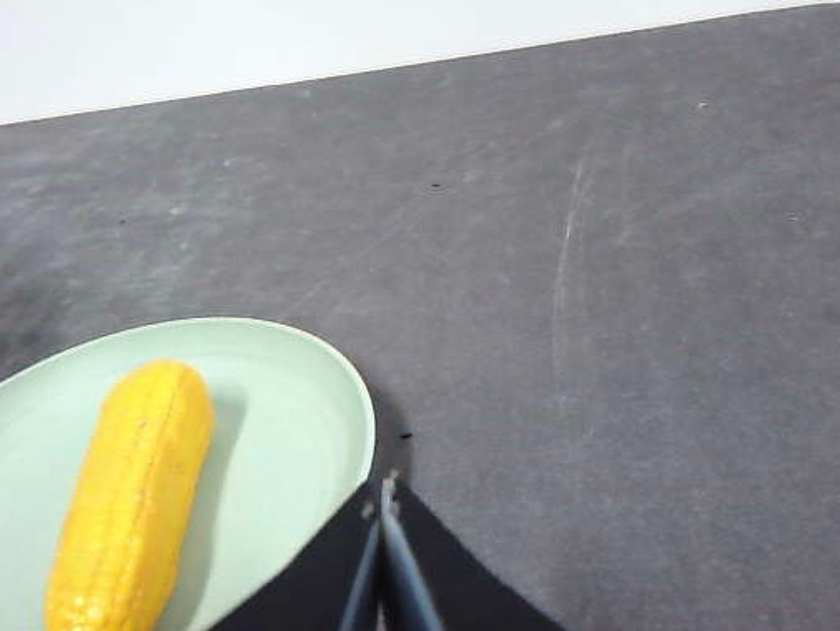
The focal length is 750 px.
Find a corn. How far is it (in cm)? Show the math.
Pixel: (127, 518)
Endpoints: (75, 491), (186, 519)
Apparent size = sqrt((186 - 75)^2 + (519 - 491)^2) = 114 px
Physical size: about 3.9 cm
Distance = focal length * physical size / apparent size = 750 * 3.9 / 114 = 25.7 cm
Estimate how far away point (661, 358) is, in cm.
32.3
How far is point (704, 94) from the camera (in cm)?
55.3
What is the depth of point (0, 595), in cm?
27.3
